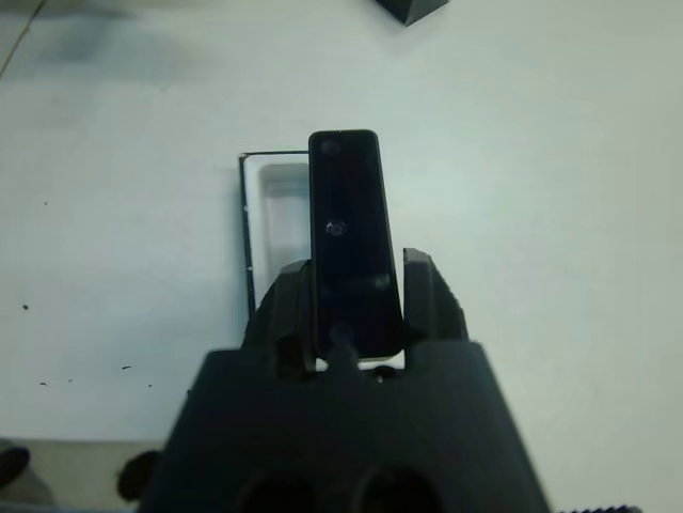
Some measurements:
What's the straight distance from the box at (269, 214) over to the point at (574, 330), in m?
~0.193 meters.
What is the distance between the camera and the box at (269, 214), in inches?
~7.0 inches.
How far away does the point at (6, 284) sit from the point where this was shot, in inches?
~6.1 inches.
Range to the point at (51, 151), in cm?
~17.5 centimeters.
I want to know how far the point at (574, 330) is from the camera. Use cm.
~19.0 centimeters.
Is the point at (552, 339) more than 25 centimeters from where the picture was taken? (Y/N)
N.
